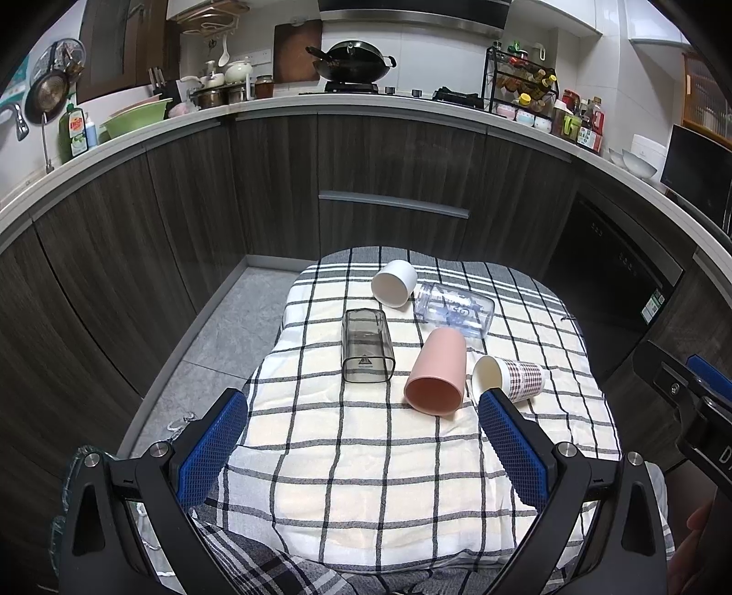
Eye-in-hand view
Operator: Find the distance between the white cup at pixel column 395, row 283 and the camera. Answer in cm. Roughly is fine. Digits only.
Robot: 45
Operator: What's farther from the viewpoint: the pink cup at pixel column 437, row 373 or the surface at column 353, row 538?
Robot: pink cup at pixel column 437, row 373
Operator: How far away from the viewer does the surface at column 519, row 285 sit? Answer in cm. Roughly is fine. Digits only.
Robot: 55
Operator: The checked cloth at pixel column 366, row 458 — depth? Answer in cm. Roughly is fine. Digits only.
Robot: 29
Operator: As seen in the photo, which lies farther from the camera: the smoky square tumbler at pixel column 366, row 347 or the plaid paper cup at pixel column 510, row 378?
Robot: smoky square tumbler
